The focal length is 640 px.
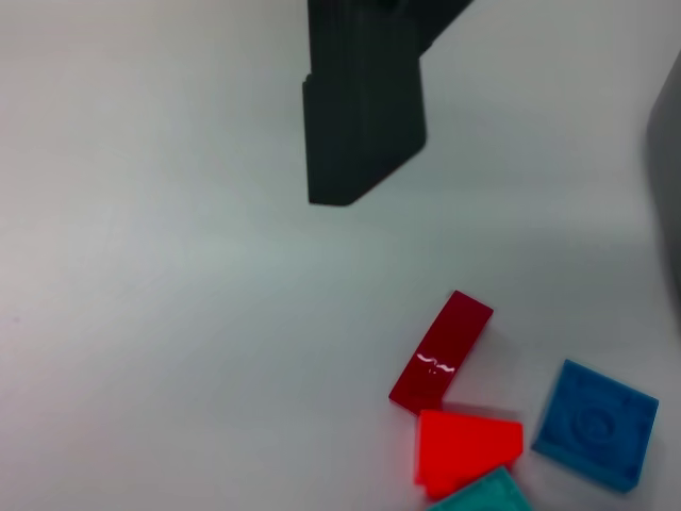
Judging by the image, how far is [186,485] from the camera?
0.659 feet

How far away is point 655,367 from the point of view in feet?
0.749

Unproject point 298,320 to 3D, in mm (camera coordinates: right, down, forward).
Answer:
(-18, 22, 235)

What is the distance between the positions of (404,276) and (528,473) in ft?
0.268

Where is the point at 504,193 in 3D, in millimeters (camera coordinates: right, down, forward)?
(67, -28, 273)

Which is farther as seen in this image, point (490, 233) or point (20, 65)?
point (20, 65)

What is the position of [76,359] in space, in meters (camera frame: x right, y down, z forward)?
(-0.093, 0.034, 0.224)

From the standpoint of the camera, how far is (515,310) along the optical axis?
9.45 inches

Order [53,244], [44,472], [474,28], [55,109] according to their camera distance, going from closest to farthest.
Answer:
[44,472] → [53,244] → [55,109] → [474,28]

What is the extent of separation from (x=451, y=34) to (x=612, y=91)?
0.274 ft

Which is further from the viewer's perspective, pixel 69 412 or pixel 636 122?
pixel 636 122

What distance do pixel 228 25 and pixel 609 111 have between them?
0.191 metres

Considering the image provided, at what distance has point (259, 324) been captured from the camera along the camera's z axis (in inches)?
9.20

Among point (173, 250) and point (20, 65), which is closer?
point (173, 250)

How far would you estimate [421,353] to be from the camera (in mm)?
219

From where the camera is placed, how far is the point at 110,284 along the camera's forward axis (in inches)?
9.49

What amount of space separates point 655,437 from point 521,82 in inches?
6.89

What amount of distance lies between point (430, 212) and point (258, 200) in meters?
0.071

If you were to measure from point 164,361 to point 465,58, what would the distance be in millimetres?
207

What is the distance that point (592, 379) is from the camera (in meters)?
0.216

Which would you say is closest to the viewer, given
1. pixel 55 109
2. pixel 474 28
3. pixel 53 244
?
pixel 53 244

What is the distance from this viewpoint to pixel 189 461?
205 mm

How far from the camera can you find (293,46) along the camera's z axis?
32.2 centimetres
